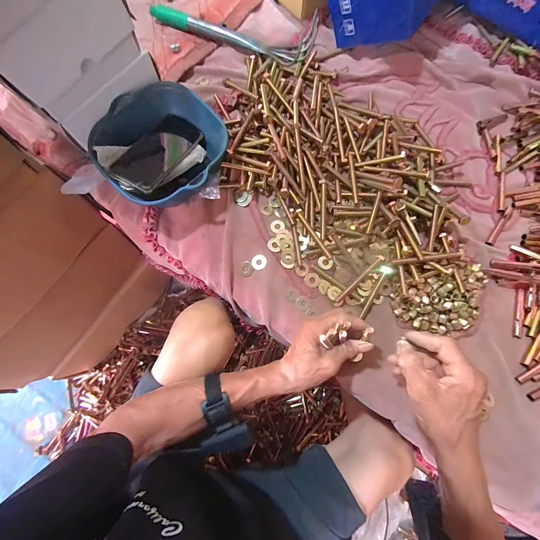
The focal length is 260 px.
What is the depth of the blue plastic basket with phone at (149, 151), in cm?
43.4
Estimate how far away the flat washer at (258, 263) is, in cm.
44.8
